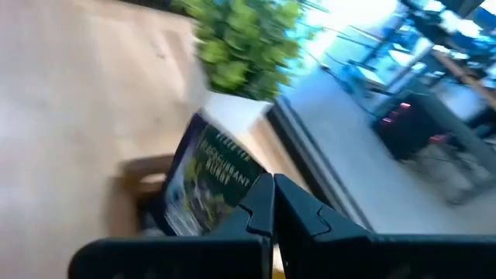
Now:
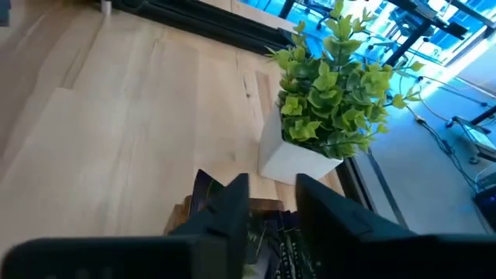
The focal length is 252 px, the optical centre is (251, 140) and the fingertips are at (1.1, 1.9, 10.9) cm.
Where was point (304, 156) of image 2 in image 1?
[234, 103]
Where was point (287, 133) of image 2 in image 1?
[214, 83]
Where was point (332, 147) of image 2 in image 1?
[258, 89]
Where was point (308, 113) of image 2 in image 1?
[231, 57]
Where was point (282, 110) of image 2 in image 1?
[205, 58]
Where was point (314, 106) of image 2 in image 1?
[235, 48]
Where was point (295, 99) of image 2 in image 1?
[215, 44]
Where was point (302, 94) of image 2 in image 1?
[221, 38]
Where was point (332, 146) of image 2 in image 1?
[257, 88]
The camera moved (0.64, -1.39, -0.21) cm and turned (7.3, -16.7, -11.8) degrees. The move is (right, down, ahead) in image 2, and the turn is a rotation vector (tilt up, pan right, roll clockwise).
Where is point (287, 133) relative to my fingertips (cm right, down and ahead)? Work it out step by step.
Match in image 1: (214, 83)
Lens distortion: small
Without the rotation = (214, 83) rotated by (-7.3, 16.7, 11.8) degrees = (297, 117)
Disparity in y = 117 - 133 = -16 px
Pixels from centre = 117 - 140 = -23 px
Depth = (focal length * move down - pixels from centre * move ahead) / disparity = (252 * (-1.39) - (-23) * (-0.21)) / (-16) = (-350.28 - 4.83) / (-16) = -355.11 / (-16) = 22.2 cm
Right of the camera = (x - centre x) * depth / focal length = (287 - 251) * 22.2 / 252 = 3.2 cm
Down from the camera = (y - centre y) * depth / focal length = (133 - 140) * 22.2 / 252 = -0.6 cm
From the fingertips = (right, down, depth) - fingertips = (3.2, -0.6, 22.2) - (1.1, 1.9, 10.9) = (2.1, -2.5, 11.3) cm
Between the fingers? no
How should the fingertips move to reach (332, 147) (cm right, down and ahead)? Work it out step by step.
Match in image 1: (258, 89)
Lens distortion: small
Without the rotation = (258, 89) rotated by (-7.3, 16.7, 11.8) degrees = (341, 130)
Disparity in y = 130 - 147 = -17 px
Pixels from centre = 130 - 140 = -10 px
Depth = (focal length * move down - pixels from centre * move ahead) / disparity = (252 * (-1.39) - (-10) * (-0.21)) / (-17) = (-350.28 - 2.1) / (-17) = -352.38 / (-17) = 20.7 cm
Right of the camera = (x - centre x) * depth / focal length = (332 - 251) * 20.7 / 252 = 6.7 cm
Down from the camera = (y - centre y) * depth / focal length = (147 - 140) * 20.7 / 252 = 0.6 cm
From the fingertips = (right, down, depth) - fingertips = (6.7, 0.6, 20.7) - (1.1, 1.9, 10.9) = (5.6, -1.3, 9.8) cm
Between the fingers? no
